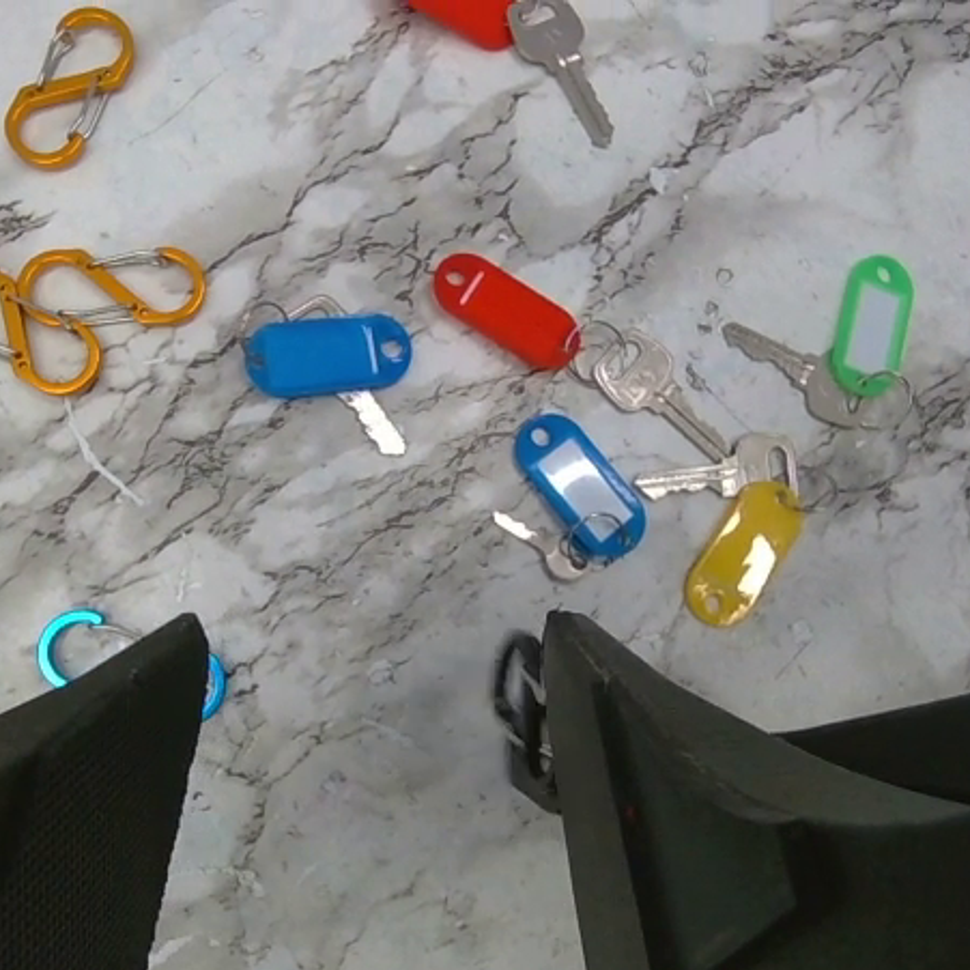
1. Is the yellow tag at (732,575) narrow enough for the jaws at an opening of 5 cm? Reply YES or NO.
YES
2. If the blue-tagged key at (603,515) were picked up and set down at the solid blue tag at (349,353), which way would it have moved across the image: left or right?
Left
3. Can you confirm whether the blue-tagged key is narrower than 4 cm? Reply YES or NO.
YES
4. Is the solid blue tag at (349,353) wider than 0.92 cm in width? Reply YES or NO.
YES
